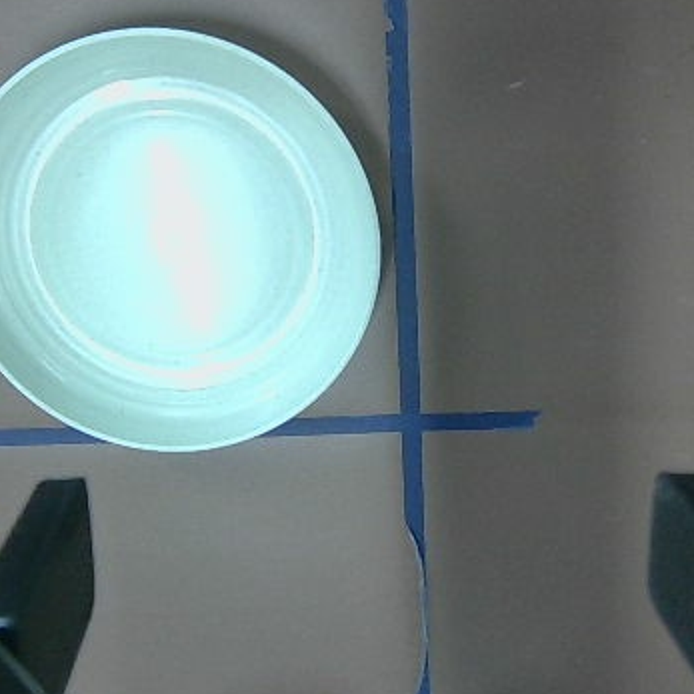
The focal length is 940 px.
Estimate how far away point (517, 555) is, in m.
0.485
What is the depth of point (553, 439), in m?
0.462
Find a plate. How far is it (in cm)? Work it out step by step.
Position in the image: (163, 225)
Endpoints: (6, 83), (317, 394)
Apparent size = √((317 − 6)² + (394 − 83)²) = 440 px
Actual size ≈ 19.5 cm
Distance = focal length × actual size / apparent size = 940 × 19.5 / 440 = 41.7 cm
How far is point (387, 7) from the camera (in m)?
0.402
